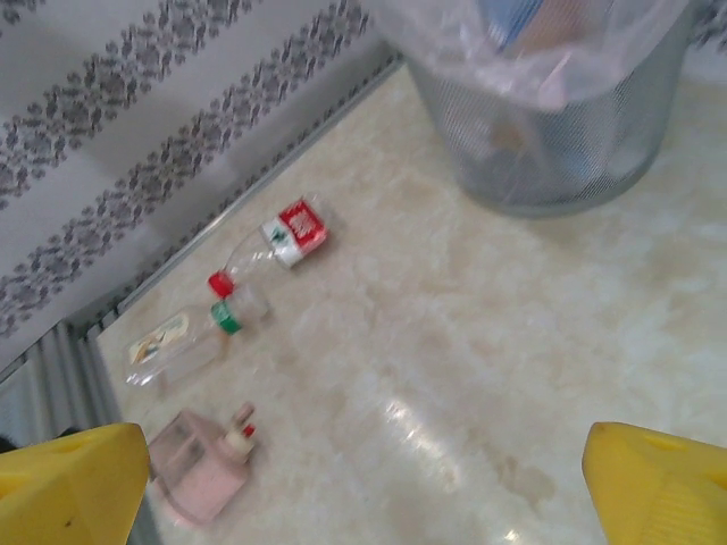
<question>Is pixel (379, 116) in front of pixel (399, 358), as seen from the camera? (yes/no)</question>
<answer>No</answer>
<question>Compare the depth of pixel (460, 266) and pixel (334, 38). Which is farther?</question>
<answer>Pixel (334, 38)</answer>
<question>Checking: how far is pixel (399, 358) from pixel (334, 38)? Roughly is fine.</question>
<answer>55 centimeters</answer>
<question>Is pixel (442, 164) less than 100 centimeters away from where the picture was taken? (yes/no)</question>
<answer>Yes</answer>
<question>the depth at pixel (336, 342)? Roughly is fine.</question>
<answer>46 centimeters</answer>
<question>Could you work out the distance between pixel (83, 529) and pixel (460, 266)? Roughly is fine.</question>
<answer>41 centimeters</answer>
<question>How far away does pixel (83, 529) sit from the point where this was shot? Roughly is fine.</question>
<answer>7 centimeters</answer>
